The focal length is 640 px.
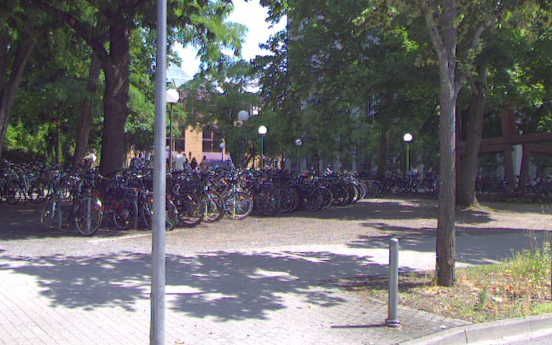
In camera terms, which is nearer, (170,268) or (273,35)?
(170,268)

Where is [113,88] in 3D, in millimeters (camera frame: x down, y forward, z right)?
(-2061, 15959, -4126)

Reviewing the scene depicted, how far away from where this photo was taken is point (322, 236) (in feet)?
38.1

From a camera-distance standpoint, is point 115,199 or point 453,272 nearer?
point 453,272

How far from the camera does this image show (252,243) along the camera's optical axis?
10310 millimetres

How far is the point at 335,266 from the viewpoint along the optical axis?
864cm

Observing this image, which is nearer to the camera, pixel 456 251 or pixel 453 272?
pixel 453 272

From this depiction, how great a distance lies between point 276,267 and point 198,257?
3.89ft

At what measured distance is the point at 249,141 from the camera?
72.2m

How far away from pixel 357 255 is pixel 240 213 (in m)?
5.25

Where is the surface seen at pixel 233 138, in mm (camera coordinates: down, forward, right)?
(-3623, 71548, -4867)

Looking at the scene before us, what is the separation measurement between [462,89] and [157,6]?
1822 cm

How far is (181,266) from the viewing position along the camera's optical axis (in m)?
8.00

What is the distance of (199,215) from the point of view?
13879 millimetres

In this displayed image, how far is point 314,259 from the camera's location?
29.8 feet

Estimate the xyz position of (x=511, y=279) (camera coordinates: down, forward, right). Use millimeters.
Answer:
(1243, 8335, 2798)

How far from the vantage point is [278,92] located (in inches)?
1504

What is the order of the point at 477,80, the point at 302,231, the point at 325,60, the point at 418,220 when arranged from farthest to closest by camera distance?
1. the point at 325,60
2. the point at 477,80
3. the point at 418,220
4. the point at 302,231

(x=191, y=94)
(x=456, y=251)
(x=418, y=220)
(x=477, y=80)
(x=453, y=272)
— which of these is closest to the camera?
(x=453, y=272)

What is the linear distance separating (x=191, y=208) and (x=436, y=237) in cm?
771

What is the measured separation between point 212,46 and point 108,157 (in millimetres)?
14856

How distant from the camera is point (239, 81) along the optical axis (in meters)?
76.0

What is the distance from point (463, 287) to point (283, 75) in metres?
31.3
